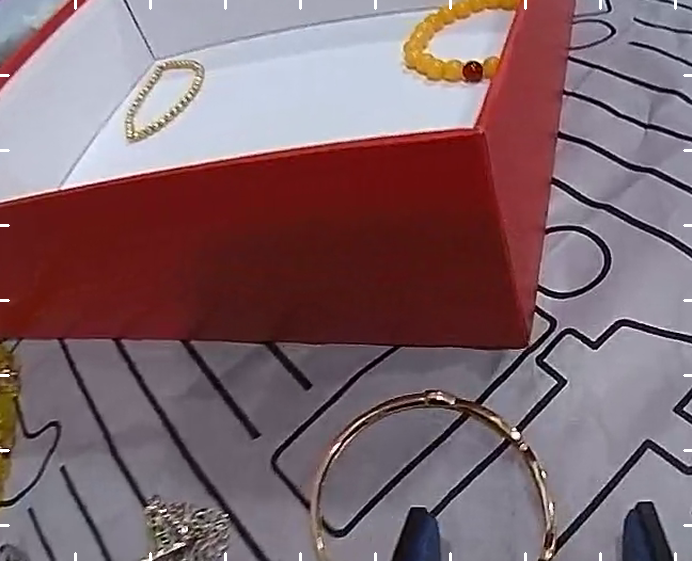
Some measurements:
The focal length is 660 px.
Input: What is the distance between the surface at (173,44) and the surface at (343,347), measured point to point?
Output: 9.3 in
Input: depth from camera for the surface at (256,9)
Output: 12.0 in
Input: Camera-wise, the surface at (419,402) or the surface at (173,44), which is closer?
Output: the surface at (419,402)
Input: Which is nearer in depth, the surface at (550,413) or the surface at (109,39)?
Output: the surface at (550,413)
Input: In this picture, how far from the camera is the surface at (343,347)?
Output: 6.8 in
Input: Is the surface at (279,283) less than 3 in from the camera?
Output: no
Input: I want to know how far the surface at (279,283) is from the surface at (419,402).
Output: 1.7 in
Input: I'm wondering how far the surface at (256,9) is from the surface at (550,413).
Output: 9.8 in
